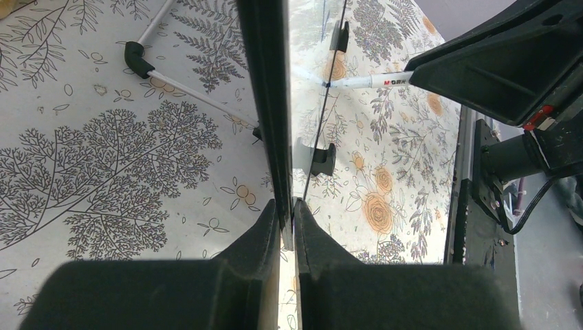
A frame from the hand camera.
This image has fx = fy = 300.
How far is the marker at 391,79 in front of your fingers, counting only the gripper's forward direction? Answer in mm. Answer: Close to 100 mm.
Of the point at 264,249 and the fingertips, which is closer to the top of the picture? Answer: The fingertips are closer to the top edge than the point at 264,249.
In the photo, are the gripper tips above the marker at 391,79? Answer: No.
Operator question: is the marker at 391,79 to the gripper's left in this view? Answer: no
